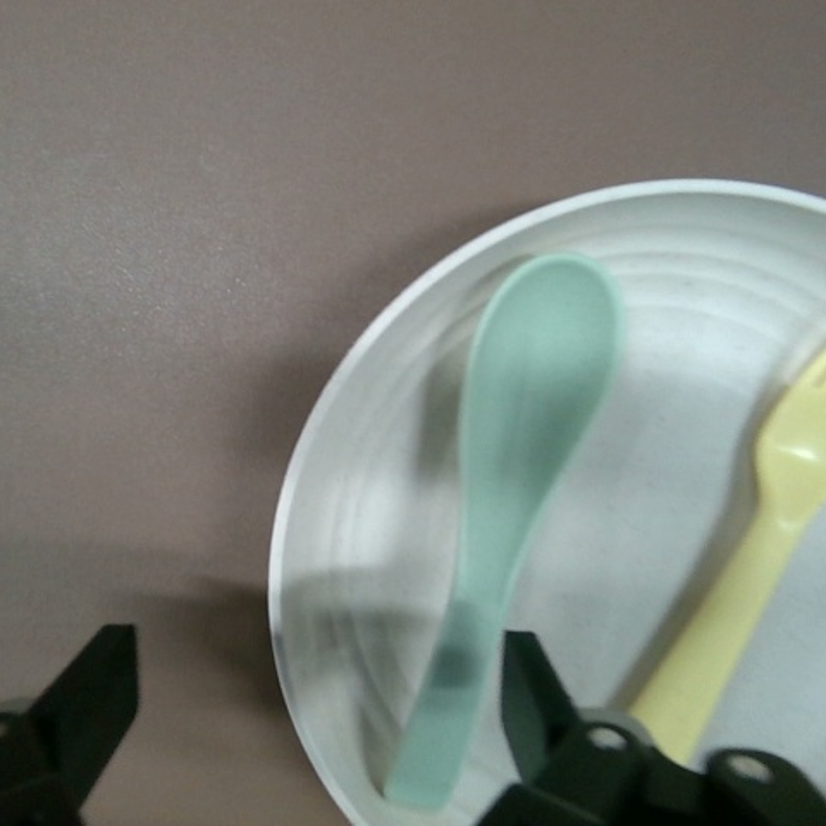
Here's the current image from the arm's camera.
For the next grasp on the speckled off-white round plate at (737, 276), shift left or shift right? Right.
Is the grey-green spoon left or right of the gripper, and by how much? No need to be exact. 6 centimetres right.
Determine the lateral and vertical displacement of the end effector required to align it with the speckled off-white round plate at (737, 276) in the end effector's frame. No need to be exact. 11 centimetres right, 10 centimetres up.
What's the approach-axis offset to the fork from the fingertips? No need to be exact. About 2 centimetres.
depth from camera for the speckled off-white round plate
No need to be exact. About 18 centimetres.
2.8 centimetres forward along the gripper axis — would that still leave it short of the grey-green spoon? No.
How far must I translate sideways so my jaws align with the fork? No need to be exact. 13 centimetres right.
